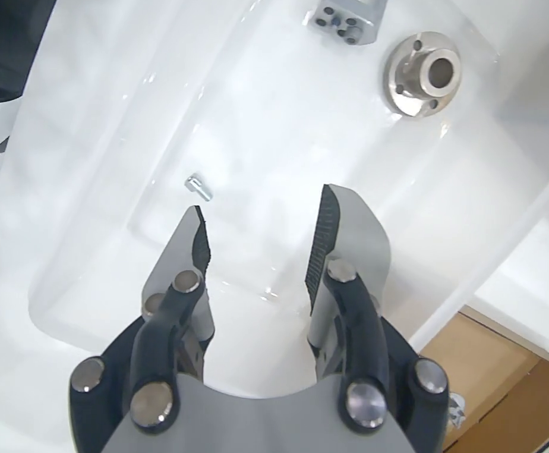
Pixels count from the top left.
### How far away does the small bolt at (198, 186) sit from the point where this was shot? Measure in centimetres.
about 21.3 cm

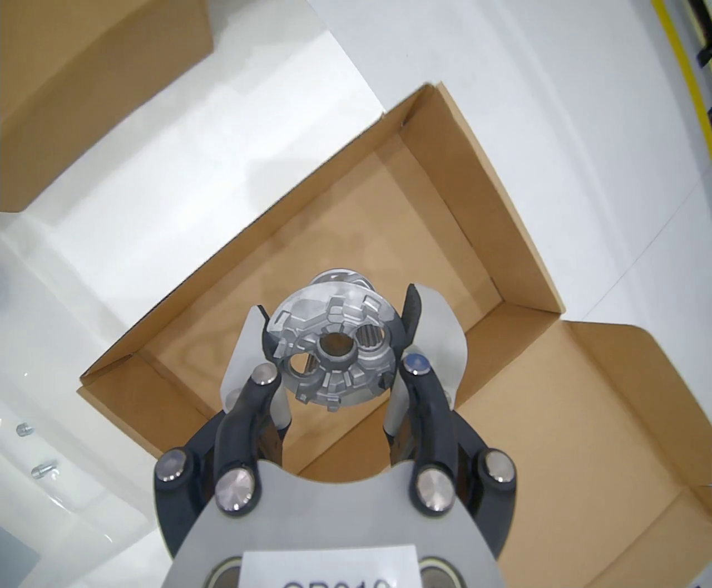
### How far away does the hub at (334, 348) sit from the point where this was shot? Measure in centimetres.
about 11.4 cm

